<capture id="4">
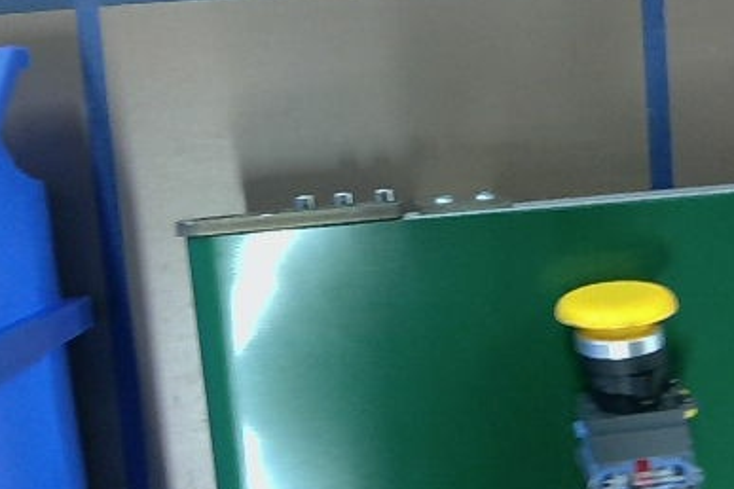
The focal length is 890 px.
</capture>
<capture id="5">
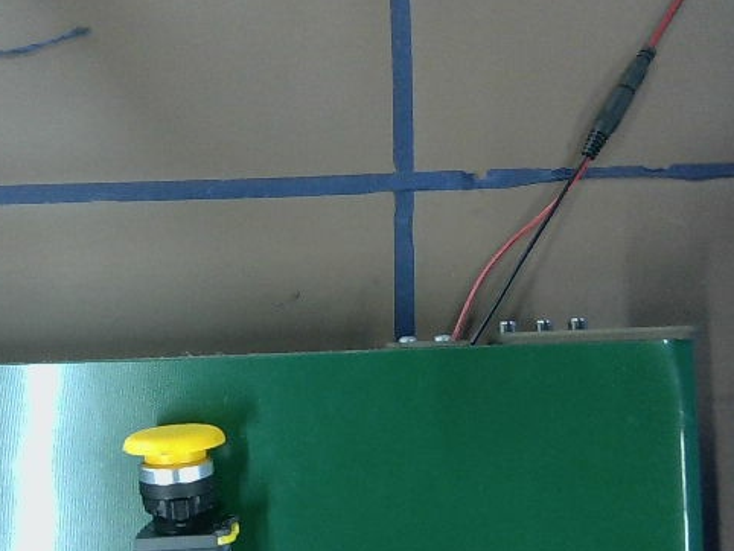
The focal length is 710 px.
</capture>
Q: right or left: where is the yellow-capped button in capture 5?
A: Left
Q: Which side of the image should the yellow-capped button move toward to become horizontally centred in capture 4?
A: Left
